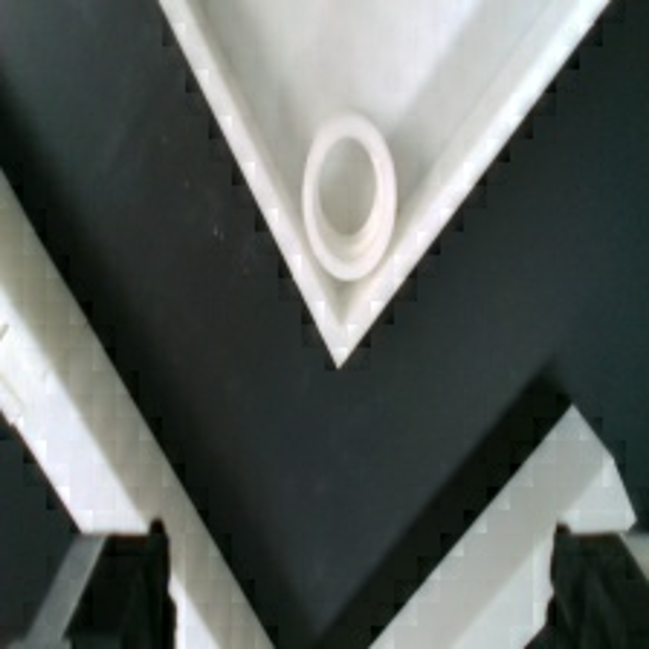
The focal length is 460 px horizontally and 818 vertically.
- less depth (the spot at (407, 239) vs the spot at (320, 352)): the spot at (407, 239)
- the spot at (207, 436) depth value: 20cm
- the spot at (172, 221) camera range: 18cm
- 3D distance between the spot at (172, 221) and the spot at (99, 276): 3cm
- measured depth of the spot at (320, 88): 18cm
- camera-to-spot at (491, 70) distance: 18cm
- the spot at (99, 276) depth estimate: 19cm
